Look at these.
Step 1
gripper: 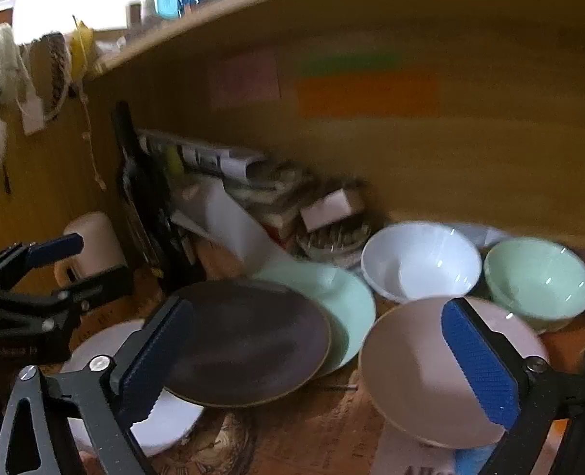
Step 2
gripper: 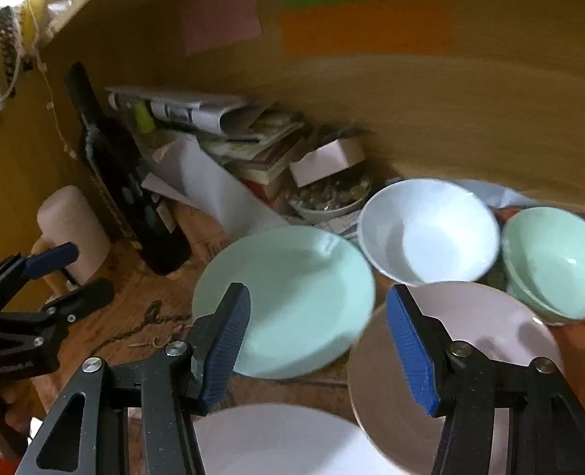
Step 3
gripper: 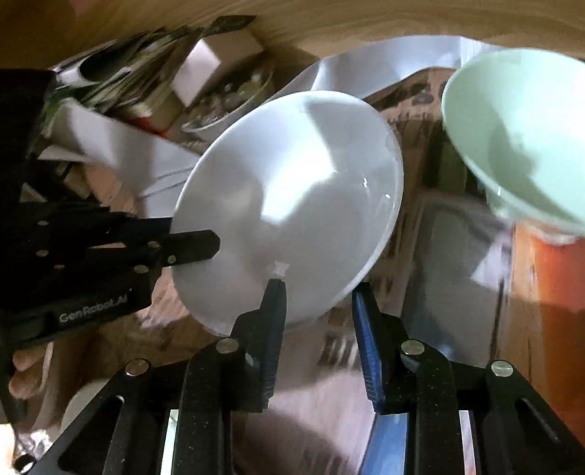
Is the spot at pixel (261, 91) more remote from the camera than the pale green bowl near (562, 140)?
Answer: Yes
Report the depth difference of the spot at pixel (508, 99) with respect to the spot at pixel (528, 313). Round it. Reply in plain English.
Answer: by 4cm
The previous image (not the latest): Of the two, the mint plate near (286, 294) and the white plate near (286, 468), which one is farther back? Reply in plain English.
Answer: That's the mint plate.
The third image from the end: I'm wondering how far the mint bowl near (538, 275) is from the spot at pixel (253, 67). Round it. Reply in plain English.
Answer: Somewhere around 52cm.
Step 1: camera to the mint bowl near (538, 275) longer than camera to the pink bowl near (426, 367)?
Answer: Yes
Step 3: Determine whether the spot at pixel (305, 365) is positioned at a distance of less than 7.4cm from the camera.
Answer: No
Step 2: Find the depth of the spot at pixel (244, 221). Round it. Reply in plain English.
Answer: Roughly 36cm.
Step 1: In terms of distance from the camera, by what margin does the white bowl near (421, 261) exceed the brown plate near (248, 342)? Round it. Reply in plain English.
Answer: That's about 7cm.
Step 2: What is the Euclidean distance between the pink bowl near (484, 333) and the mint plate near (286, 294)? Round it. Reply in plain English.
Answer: Estimated: 20cm.
